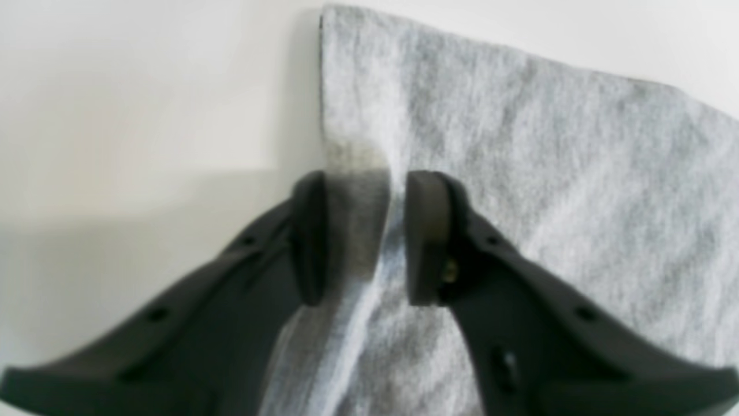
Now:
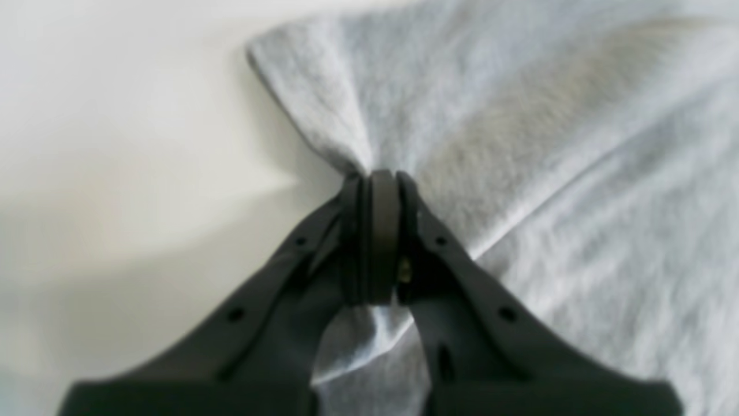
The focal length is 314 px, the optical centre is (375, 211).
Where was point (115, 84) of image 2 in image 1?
[141, 118]
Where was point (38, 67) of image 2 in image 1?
[49, 73]
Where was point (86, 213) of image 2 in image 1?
[73, 263]
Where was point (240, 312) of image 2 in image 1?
on the gripper
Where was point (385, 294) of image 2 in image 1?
on the gripper
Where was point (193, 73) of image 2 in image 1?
[234, 127]
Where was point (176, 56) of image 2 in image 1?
[219, 103]
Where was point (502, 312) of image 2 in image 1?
on the gripper
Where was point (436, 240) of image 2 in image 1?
on the gripper
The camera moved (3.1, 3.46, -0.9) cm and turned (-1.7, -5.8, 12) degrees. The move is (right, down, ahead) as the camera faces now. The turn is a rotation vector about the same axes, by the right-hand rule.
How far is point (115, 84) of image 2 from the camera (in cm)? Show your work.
In image 1: (141, 118)
Lens distortion: small
Corrected for the turn = (141, 118) rotated by (1.7, 5.8, -12) degrees = (172, 159)
Shift in y = 159 - 84 = 75 px
Pixels from centre = 159 - 211 = -52 px
Depth = (focal length * move down - pixels from centre * move ahead) / shift = (314 * 3.46 - (-52) * (-0.9)) / 75 = (1086.44 - 46.8) / 75 = 1039.64 / 75 = 13.9 cm
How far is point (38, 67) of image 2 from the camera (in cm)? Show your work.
In image 1: (49, 73)
Lens distortion: too large to triangulate
Estimated depth ~ 13.8 cm
